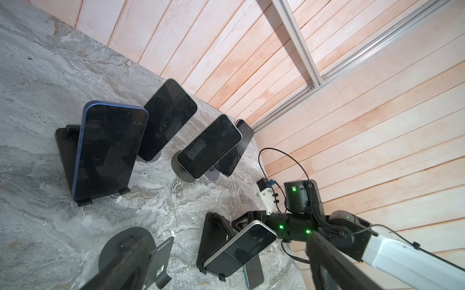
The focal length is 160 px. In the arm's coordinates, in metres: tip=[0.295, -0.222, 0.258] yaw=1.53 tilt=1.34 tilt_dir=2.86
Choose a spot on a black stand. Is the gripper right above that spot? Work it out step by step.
Black stand: at (120, 243)
Spot straight below the gripper: (96, 288)
Error right in the image ~ 0.007 m
Error up in the image ~ 0.053 m
Image right, in the arm's axes = (cos(yaw), sin(yaw)) = (cos(1.53), sin(1.53)) = (0.041, 0.999)
Image up, in the arm's axes = (-sin(yaw), cos(yaw)) = (-0.999, 0.041)
Move = error right * image right + error up * image up = 0.007 * (0.041, 0.999) + 0.053 * (-0.999, 0.041) = (-0.053, 0.009) m
Target = tip + move = (0.295, -0.222) + (-0.053, 0.009) = (0.242, -0.213) m
Length of the move = sqrt((-0.053)**2 + 0.009**2) = 0.054 m
Lined up (within 0.02 m)? 0.054 >= 0.02, so no
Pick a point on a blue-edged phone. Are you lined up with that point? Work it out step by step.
Blue-edged phone: at (113, 123)
Spot straight below the gripper: (96, 288)
Error right in the image ~ -0.085 m (measured in the arm's xy plane; from this camera angle, the point appears right of the landing spot)
Error up in the image ~ 0.134 m
Image right, in the arm's axes = (cos(yaw), sin(yaw)) = (cos(1.53), sin(1.53)) = (0.041, 0.999)
Image up, in the arm's axes = (-sin(yaw), cos(yaw)) = (-0.999, 0.041)
Move = error right * image right + error up * image up = -0.085 * (0.041, 0.999) + 0.134 * (-0.999, 0.041) = (-0.137, -0.079) m
Target = tip + move = (0.295, -0.222) + (-0.137, -0.079) = (0.158, -0.301) m
Length of the move = sqrt((-0.137)**2 + (-0.079)**2) = 0.158 m
Lined up (within 0.02 m)? 0.158 >= 0.02, so no
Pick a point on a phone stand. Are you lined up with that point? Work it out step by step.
Phone stand: at (176, 168)
Spot straight below the gripper: (96, 288)
Error right in the image ~ 0.067 m
Error up in the image ~ 0.224 m
Image right, in the arm's axes = (cos(yaw), sin(yaw)) = (cos(1.53), sin(1.53)) = (0.041, 0.999)
Image up, in the arm's axes = (-sin(yaw), cos(yaw)) = (-0.999, 0.041)
Move = error right * image right + error up * image up = 0.067 * (0.041, 0.999) + 0.224 * (-0.999, 0.041) = (-0.221, 0.076) m
Target = tip + move = (0.295, -0.222) + (-0.221, 0.076) = (0.074, -0.146) m
Length of the move = sqrt((-0.221)**2 + 0.076**2) = 0.234 m
Lined up (within 0.02 m)? 0.234 >= 0.02, so no
